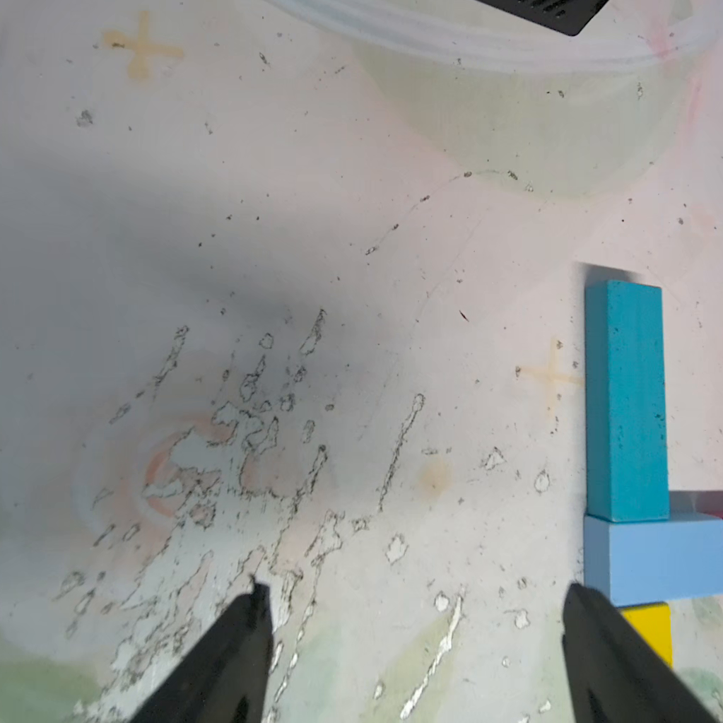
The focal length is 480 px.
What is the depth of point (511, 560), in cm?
18.0
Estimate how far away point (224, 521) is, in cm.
15.1
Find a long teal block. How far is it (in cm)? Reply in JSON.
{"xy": [622, 309], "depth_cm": 19.2}
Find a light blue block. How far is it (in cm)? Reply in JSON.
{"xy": [646, 562], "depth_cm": 18.0}
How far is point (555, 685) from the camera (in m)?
0.179
